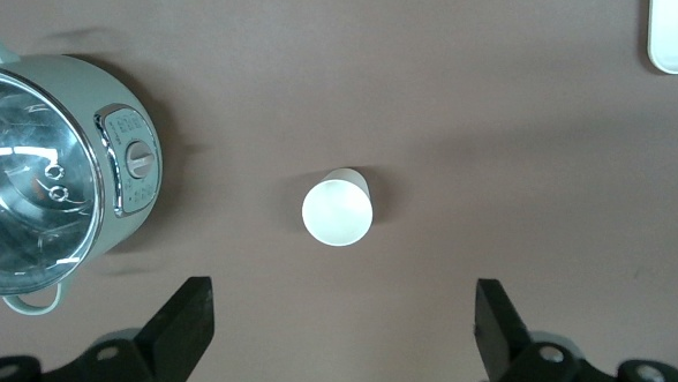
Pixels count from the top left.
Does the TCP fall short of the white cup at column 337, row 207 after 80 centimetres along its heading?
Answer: No.
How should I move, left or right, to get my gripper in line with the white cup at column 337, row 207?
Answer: left
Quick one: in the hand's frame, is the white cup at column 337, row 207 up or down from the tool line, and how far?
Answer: Down by 4.5 centimetres.
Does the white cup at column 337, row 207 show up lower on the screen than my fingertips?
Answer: No.
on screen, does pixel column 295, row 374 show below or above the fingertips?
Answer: Below.
